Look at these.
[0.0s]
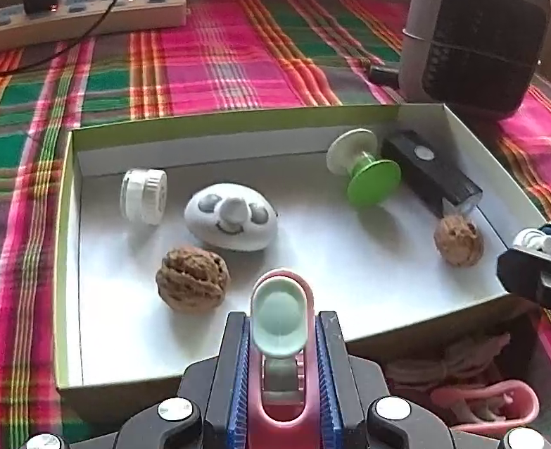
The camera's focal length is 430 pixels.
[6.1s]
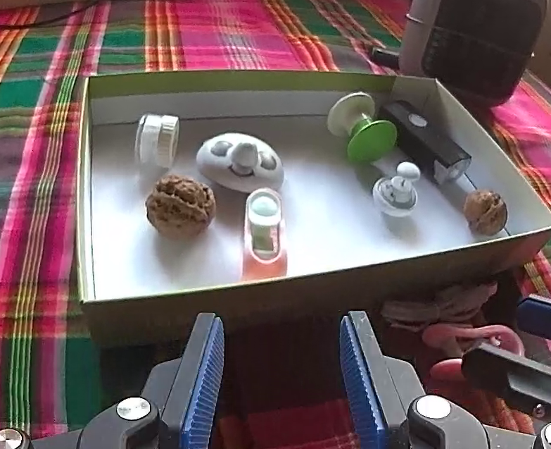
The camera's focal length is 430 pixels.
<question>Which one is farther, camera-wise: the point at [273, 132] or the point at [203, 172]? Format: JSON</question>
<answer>{"value": "point at [273, 132]"}</answer>
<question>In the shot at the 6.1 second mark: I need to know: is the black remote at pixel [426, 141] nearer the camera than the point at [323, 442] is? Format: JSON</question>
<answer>{"value": false}</answer>
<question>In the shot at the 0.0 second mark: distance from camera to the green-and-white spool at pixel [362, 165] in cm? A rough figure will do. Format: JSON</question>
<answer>{"value_cm": 23}</answer>
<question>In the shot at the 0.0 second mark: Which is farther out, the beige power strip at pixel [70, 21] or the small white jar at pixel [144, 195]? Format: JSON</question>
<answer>{"value": "beige power strip"}</answer>
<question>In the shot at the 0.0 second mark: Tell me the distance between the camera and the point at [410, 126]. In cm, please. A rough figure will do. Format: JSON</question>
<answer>{"value_cm": 27}</answer>
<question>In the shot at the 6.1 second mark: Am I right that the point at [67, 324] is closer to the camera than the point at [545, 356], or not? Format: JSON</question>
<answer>{"value": true}</answer>
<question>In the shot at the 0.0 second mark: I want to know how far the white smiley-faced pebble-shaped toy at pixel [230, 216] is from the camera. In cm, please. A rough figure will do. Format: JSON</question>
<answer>{"value_cm": 20}</answer>
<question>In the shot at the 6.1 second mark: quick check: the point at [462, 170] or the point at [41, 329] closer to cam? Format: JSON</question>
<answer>{"value": "point at [41, 329]"}</answer>
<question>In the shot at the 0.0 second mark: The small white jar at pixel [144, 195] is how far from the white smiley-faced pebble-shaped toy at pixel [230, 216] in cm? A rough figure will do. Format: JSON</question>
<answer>{"value_cm": 4}</answer>
